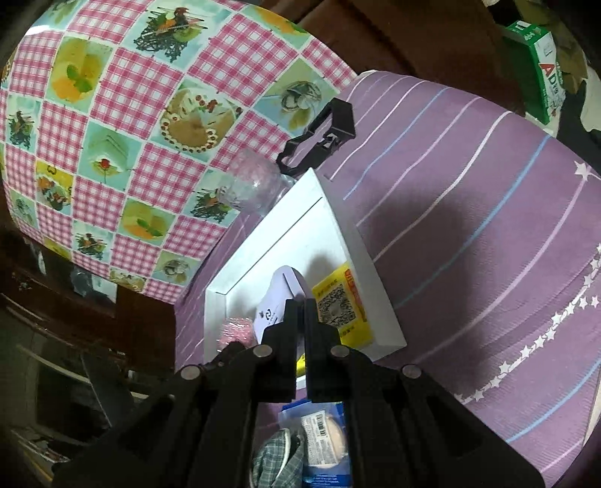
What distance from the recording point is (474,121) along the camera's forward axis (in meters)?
0.132

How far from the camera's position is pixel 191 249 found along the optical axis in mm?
514

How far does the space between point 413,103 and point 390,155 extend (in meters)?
0.078

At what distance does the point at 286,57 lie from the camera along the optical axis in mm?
265

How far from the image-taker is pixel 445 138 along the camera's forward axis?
0.156 m

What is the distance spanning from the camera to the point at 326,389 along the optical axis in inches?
2.67

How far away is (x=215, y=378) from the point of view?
0.069 meters

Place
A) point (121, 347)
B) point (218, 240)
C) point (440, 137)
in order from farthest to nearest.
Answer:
point (121, 347) > point (218, 240) > point (440, 137)

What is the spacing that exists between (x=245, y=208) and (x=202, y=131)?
0.539ft

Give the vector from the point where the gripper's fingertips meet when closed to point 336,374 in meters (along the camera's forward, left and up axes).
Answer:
(-0.056, -0.013, -0.009)

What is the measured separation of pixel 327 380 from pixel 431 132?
0.215m

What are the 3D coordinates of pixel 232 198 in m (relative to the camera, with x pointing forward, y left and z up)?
(0.271, 0.079, 0.060)

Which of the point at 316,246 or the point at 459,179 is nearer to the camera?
the point at 459,179

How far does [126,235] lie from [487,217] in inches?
23.36

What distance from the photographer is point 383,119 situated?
8.97 inches

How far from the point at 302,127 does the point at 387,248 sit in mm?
302

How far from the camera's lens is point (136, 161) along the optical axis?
0.990 ft

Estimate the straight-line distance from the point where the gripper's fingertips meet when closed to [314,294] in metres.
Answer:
0.063

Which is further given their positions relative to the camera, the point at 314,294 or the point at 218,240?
the point at 218,240

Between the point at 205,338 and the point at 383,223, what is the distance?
28.9cm

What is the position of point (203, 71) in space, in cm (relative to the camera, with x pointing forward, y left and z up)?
(23.9, 13.6, 25.2)

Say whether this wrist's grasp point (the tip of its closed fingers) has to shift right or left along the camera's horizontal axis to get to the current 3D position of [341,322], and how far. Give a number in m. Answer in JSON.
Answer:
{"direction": "right", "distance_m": 0.030}

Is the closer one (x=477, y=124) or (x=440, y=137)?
(x=477, y=124)

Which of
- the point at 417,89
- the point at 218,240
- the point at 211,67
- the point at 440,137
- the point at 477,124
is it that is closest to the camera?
the point at 477,124

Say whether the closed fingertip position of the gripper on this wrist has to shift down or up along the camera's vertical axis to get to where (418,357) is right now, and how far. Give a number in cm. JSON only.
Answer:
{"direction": "down", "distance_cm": 3.5}

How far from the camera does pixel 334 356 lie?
0.078 m

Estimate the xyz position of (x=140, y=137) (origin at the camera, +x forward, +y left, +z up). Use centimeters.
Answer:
(27.3, 25.0, 17.6)
